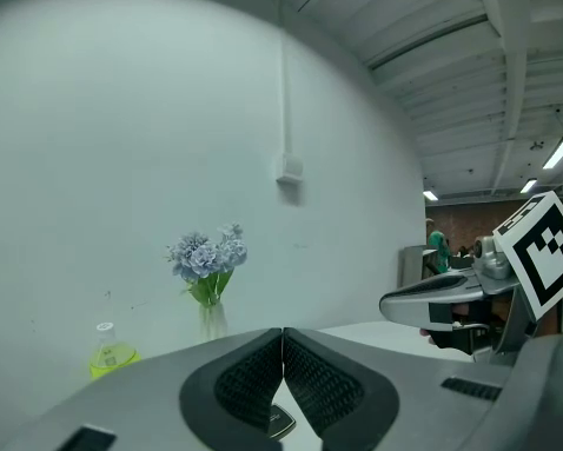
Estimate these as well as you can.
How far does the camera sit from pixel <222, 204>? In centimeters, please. Approx. 50.2 centimeters
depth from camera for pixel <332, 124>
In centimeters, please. Approx. 82.6 centimeters
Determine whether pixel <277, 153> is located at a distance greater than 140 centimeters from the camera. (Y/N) N
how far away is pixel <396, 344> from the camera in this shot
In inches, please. Approx. 18.0 inches
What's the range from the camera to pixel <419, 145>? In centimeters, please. Approx. 227.2 centimeters
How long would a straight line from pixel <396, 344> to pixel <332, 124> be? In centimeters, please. Approx. 98.3 centimeters
